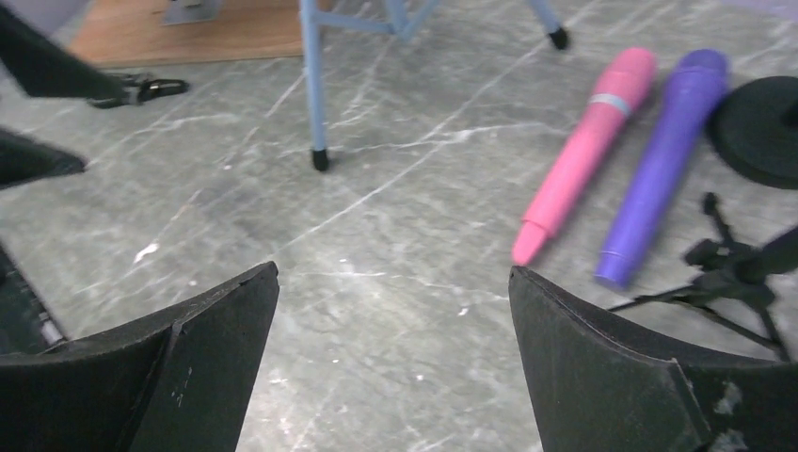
gripper aperture needed for the pink microphone at <622, 87>?
A) 5 centimeters B) 3 centimeters
B) 3 centimeters
What distance is the tripod from the camera at?
A) 24 centimeters B) 14 centimeters
A) 24 centimeters
Estimate the real-world distance between the tripod at <738, 266> and the pink microphone at <622, 87>.
A) 20 centimeters B) 30 centimeters
A) 20 centimeters
the depth at the purple microphone at <696, 85>?
A) 50 centimeters B) 35 centimeters
B) 35 centimeters
